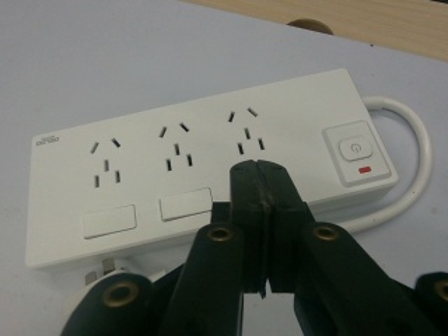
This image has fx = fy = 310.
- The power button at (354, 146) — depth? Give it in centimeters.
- approximately 17.6cm
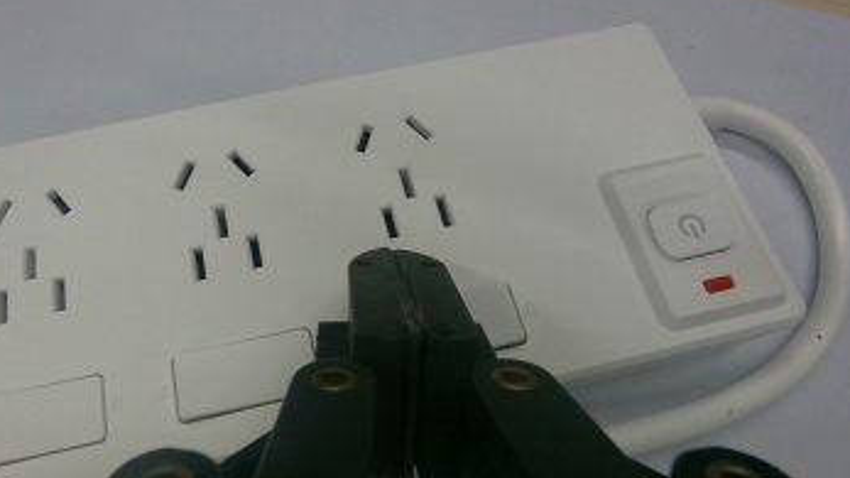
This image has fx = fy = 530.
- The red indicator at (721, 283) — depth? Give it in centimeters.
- approximately 11.3cm
